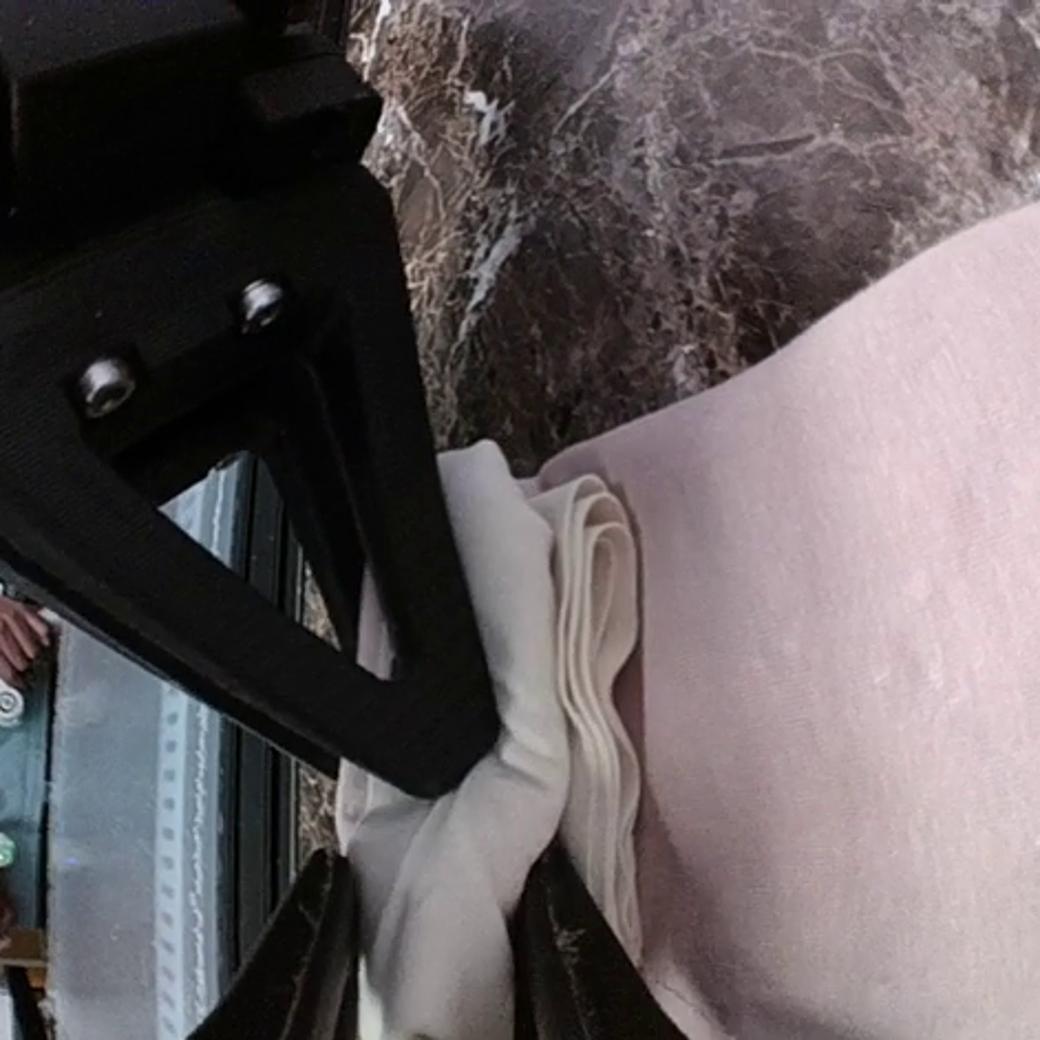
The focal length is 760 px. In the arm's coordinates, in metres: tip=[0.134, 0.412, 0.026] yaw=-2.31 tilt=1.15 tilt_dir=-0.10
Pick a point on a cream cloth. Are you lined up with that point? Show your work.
Cream cloth: at (440, 866)
Spot straight below the gripper: (434, 913)
Offset right in the image ≈ 0.015 m
Offset up in the image ≈ 0.008 m
Image right, in the arm's axes = (cos(yaw), sin(yaw)) = (cos(-2.31), sin(-2.31)) = (-0.674, -0.739)
Image up, in the arm's axes = (-sin(yaw), cos(yaw)) = (0.739, -0.674)
Move = offset right × image right + offset up × image up = 0.015 × (-0.674, -0.739) + 0.008 × (0.739, -0.674) = (-0.004, -0.016) m
Target = tip + move = (0.134, 0.412) + (-0.004, -0.016) = (0.130, 0.396) m
Length of the move = √((-0.004)² + (-0.016)²) = 0.016 m
Lined up (within 0.02 m)? 0.016 < 0.02, so yes
